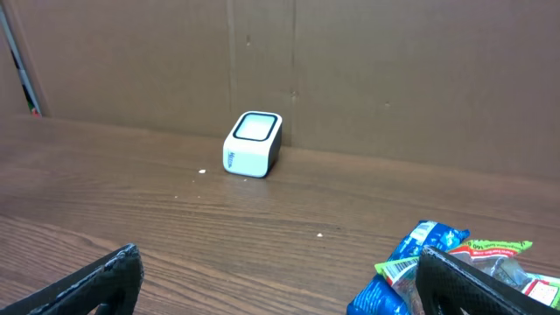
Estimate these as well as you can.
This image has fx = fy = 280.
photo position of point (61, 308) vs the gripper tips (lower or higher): Lower
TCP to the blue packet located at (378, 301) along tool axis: 114 mm
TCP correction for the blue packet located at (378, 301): Right by 95 mm / down by 164 mm
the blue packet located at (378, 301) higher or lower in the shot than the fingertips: Lower
